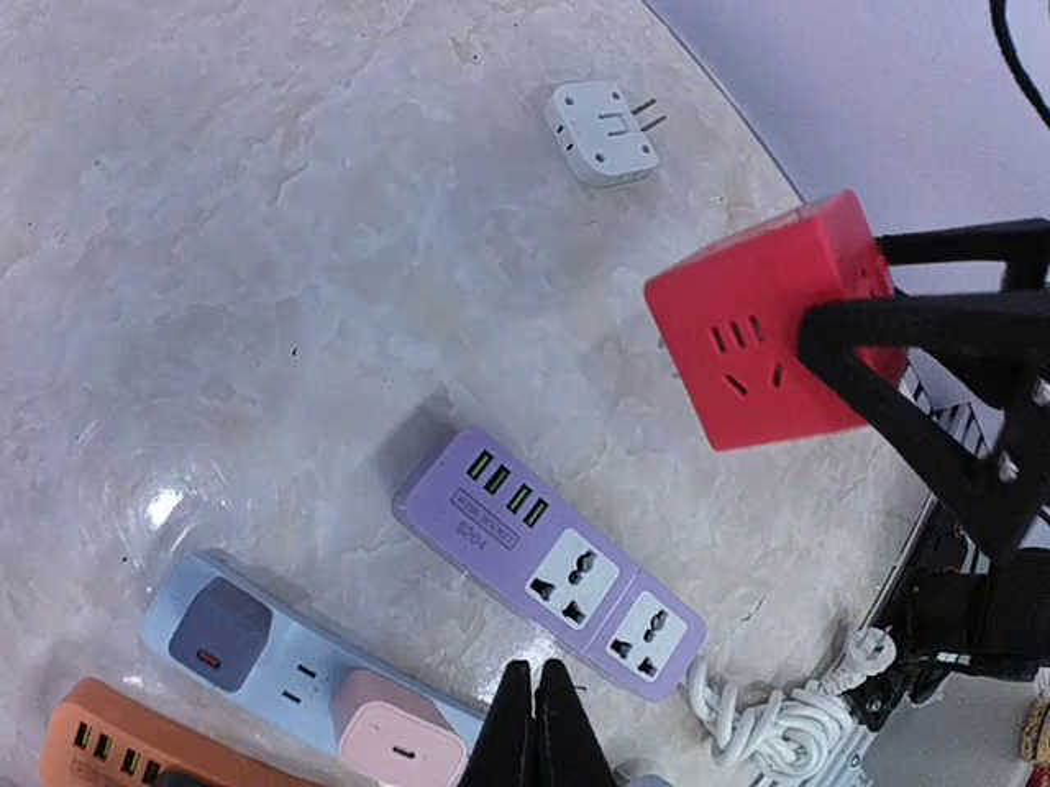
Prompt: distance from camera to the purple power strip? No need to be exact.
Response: About 9in.

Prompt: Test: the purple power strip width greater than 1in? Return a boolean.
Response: True

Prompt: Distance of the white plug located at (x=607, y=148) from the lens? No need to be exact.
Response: About 12in.

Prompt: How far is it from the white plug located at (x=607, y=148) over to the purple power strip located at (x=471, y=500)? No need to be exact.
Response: About 8in.

